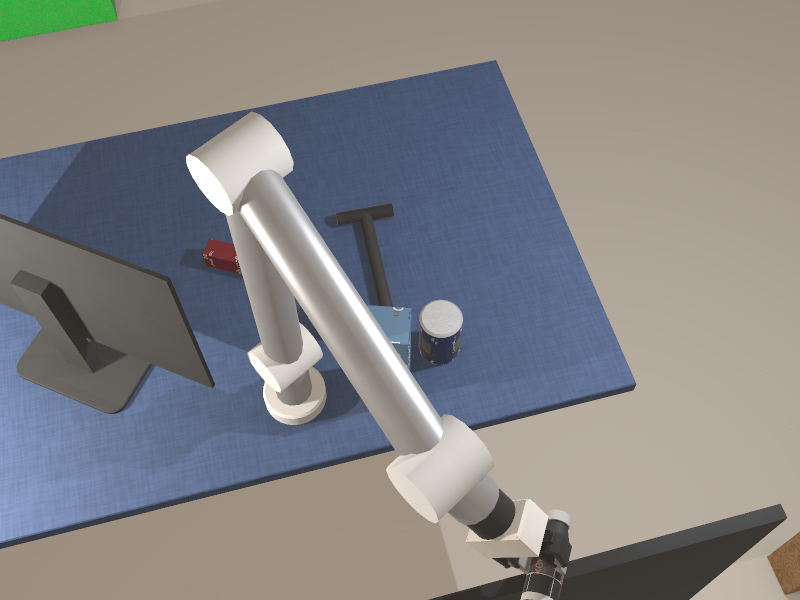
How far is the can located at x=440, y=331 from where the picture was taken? It's about 1.53 m away.
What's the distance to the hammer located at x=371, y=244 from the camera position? 1.72 m, roughly.
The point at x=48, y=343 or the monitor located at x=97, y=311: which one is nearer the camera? The monitor located at x=97, y=311.
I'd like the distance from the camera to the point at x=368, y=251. The depth is 1.72 m.
